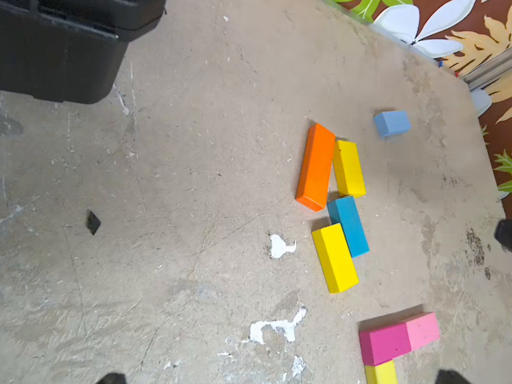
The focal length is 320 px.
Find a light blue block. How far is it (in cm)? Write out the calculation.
Pixel: (343, 210)
Endpoints: (339, 198), (356, 256)
Size in the image = √((356 - 339)² + (256 - 198)²) = 60 px
Actual size ≈ 6.0 cm
Distance from the camera = focal length × actual size / size in the image = 320 × 6.0 / 60 = 32.0 cm
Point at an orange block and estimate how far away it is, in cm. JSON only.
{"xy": [322, 139], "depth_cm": 34.6}
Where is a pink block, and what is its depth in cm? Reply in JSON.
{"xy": [384, 344], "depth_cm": 32.1}
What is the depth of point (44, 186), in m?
0.203
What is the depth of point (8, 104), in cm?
20.3
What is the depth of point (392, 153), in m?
0.446
